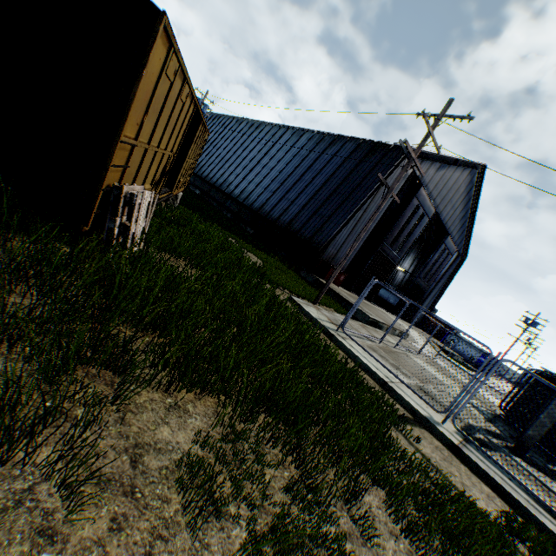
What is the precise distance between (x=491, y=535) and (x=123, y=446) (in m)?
4.75

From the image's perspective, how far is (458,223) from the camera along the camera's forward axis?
30297mm

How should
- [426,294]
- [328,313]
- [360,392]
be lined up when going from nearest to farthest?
1. [360,392]
2. [328,313]
3. [426,294]

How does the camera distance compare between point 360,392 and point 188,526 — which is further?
point 360,392

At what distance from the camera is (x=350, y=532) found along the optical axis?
2658 mm

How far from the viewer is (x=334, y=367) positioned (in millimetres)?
5977

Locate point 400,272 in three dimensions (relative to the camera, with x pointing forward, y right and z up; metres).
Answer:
(41.97, 18.43, 0.85)

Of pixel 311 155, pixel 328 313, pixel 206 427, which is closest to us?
pixel 206 427

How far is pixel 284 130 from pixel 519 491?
103 feet

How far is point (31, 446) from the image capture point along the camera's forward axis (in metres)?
1.84

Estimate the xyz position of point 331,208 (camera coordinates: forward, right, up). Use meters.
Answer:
(20.55, 3.95, 5.10)

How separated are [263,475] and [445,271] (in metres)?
38.5

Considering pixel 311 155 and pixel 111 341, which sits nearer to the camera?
pixel 111 341

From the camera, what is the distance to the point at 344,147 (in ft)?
75.9

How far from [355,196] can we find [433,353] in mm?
16482

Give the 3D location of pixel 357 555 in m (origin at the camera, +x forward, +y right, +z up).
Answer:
(2.48, 0.71, -2.48)

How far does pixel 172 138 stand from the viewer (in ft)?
24.3

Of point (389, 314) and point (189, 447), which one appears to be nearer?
point (189, 447)

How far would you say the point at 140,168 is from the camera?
18.5ft

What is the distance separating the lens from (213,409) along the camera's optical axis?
3.08m

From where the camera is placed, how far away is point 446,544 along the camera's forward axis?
2.97 metres

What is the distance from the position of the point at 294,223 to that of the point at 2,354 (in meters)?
20.5

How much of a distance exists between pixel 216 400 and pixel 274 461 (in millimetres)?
896
